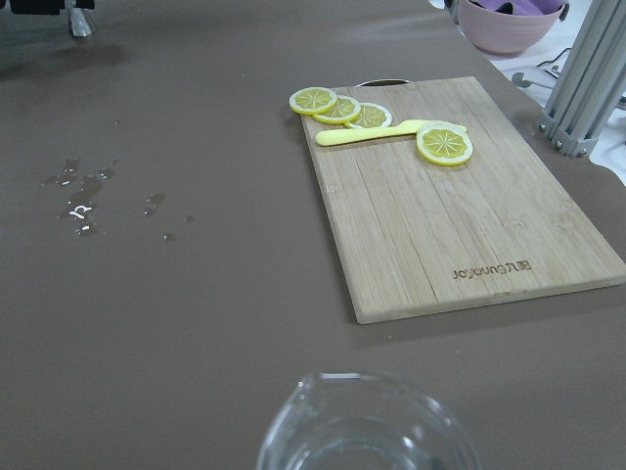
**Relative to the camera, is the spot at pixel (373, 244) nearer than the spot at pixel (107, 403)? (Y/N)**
N

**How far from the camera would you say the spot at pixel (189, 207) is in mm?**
Close to 447 mm.

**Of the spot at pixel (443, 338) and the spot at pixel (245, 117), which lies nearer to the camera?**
The spot at pixel (443, 338) is the nearer one.

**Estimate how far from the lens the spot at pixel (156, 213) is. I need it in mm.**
Roughly 440 mm.

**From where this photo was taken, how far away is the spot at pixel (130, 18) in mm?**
I'd say 734 mm.

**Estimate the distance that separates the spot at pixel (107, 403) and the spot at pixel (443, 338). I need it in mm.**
roughly 252 mm

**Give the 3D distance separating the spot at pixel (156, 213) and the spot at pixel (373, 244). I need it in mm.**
Straight line: 212 mm.

